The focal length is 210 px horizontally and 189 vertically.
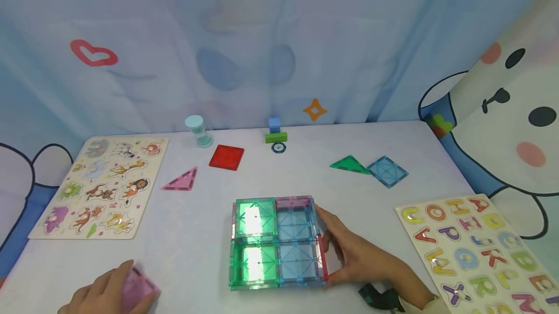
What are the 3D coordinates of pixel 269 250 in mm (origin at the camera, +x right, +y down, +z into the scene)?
(-6, 210, 419)

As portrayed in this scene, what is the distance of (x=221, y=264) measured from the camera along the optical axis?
1.352ft

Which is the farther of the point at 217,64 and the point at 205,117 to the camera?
the point at 205,117

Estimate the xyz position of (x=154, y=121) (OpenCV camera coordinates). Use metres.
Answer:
(-0.323, -0.106, 0.571)

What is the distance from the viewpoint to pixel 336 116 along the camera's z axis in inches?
23.58

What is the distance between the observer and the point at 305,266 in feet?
1.337

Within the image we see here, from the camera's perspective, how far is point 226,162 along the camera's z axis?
1.793 feet

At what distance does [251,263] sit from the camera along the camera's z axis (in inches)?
15.98

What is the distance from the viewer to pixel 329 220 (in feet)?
1.290

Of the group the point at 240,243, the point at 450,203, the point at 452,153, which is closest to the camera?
the point at 240,243

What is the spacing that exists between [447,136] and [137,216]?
31.89 inches

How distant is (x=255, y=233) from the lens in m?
0.379

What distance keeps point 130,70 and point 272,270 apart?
0.539m

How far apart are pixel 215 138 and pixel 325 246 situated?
0.415m

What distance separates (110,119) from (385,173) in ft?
2.399

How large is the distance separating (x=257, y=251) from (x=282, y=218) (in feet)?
0.292

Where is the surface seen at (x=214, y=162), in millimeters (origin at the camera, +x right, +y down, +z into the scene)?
(-150, 19, 547)

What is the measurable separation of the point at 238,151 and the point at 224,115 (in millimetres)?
121

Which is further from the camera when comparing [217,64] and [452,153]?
[452,153]

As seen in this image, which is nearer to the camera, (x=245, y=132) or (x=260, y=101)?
(x=260, y=101)

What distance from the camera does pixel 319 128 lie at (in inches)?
24.59

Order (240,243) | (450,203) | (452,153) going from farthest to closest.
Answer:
(452,153) → (450,203) → (240,243)

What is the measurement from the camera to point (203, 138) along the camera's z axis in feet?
1.865
